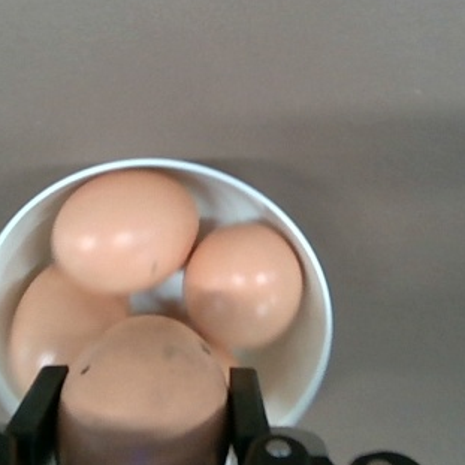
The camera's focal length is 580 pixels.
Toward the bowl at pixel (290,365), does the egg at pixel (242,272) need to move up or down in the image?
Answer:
down
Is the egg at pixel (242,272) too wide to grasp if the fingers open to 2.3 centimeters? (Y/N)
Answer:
Y
